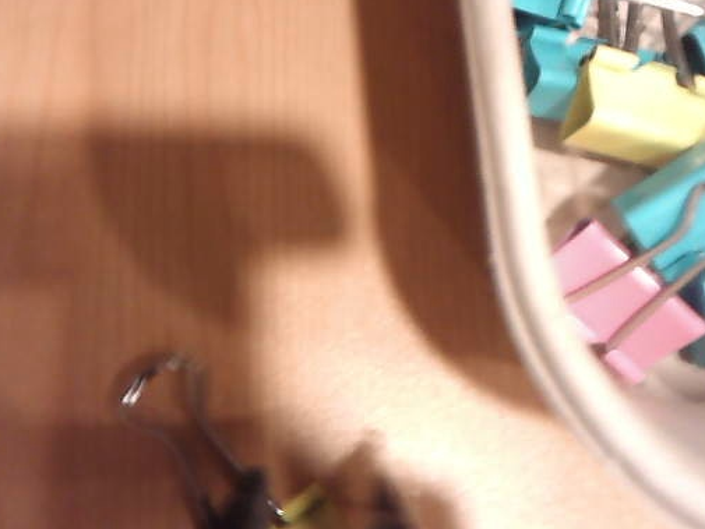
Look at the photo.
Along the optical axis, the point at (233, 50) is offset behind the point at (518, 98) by 2.0 inches.
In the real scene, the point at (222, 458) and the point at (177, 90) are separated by 2.6 inches, point to point.
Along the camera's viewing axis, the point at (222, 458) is 4.3 inches out.
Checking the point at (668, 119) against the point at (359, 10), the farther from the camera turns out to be the point at (359, 10).
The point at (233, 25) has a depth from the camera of 4.8 inches.
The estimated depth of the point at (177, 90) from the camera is 4.7 inches.
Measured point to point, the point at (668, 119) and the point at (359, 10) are 2.4 inches apart.
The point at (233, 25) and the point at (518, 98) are 2.8 inches apart.
